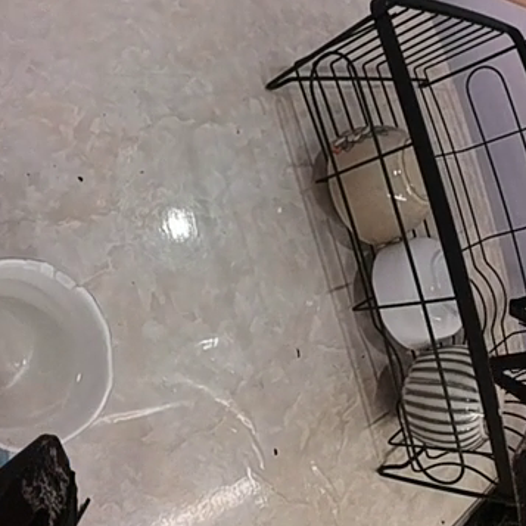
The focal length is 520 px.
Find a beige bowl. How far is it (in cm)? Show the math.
Location: (369, 198)
Edge pixels: (359, 128), (391, 240)
Span in pixels = sqrt((391 - 359)^2 + (240 - 128)^2) = 116 px
Actual span: about 10.4 cm
Distance from the camera = focal length * actual span / span in pixels = 520 * 10.4 / 116 = 46.6 cm
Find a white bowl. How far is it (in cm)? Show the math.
Location: (392, 276)
Edge pixels: (400, 243), (428, 347)
Span in pixels = sqrt((428 - 400)^2 + (347 - 243)^2) = 108 px
Actual span: about 9.7 cm
Distance from the camera = focal length * actual span / span in pixels = 520 * 9.7 / 108 = 46.7 cm
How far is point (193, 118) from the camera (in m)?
0.415
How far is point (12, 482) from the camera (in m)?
0.073
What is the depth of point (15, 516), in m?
0.071
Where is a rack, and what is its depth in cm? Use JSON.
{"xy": [497, 236], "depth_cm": 67.9}
